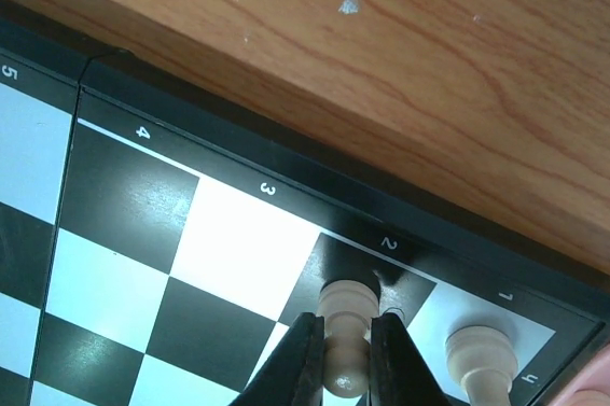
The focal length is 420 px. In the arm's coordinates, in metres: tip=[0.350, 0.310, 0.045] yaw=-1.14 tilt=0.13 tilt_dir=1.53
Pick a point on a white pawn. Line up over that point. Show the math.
White pawn: at (348, 305)
Going straight down, the gripper lands at: (350, 336)
Error right in the image ≈ -0.001 m
Error up in the image ≈ 0.004 m
Image right, in the arm's axes = (cos(yaw), sin(yaw)) = (cos(-1.14), sin(-1.14)) = (0.418, -0.909)
Image up, in the arm's axes = (-sin(yaw), cos(yaw)) = (0.909, 0.418)
Move = error right * image right + error up * image up = -0.001 * (0.418, -0.909) + 0.004 * (0.909, 0.418) = (0.003, 0.003) m
New position = tip + move = (0.350, 0.310) + (0.003, 0.003) = (0.353, 0.313) m
Distance to move = sqrt(0.003^2 + 0.003^2) = 0.004 m
Lined up before the move (within 0.02 m)? 0.004 < 0.02, so yes
